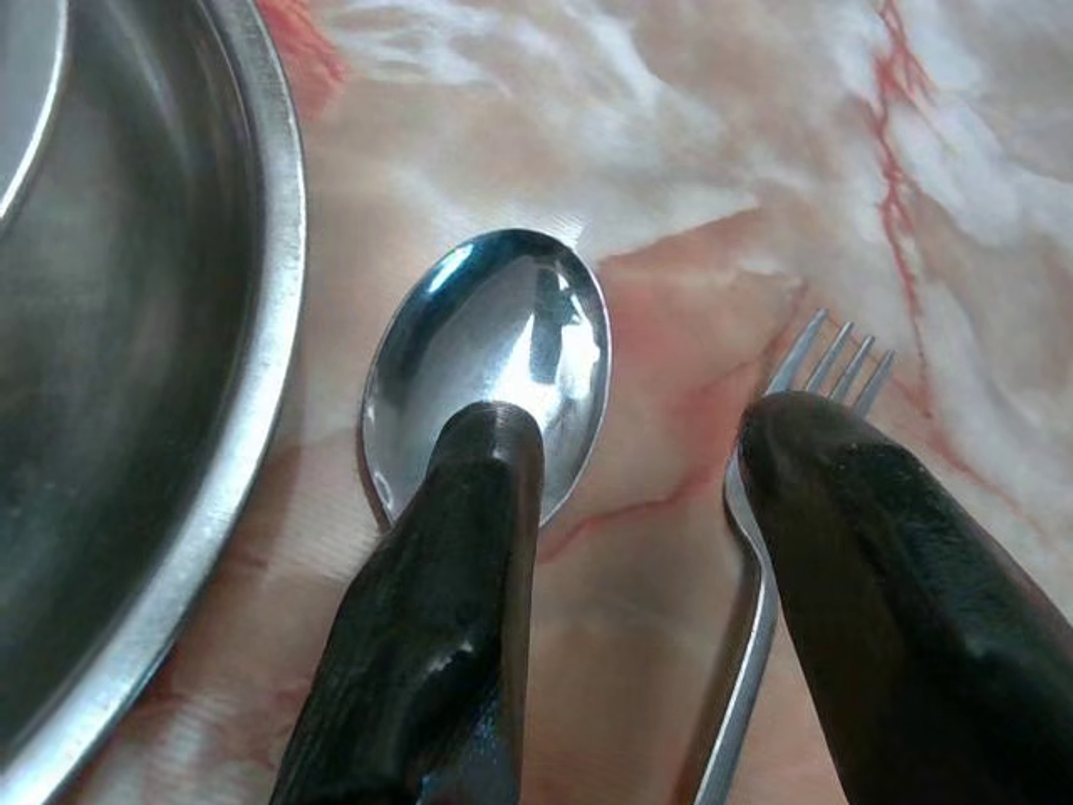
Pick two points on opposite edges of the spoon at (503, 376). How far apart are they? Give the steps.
Real span ~ 5.0 cm
Endpoints: (368, 376), (609, 376)
Span in pixels = 609 - 368 = 241 px
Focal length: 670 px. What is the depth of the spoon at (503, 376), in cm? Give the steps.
Distance from the camera = focal length * real span / span in pixels = 670 * 5.0 / 241 = 13.9 cm
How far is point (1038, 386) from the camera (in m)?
0.189
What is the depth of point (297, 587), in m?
0.106
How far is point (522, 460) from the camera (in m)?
0.089
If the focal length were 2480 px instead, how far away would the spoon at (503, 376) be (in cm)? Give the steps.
Distance from the camera = focal length * real span / span in pixels = 2480 * 5.0 / 241 = 51.5 cm
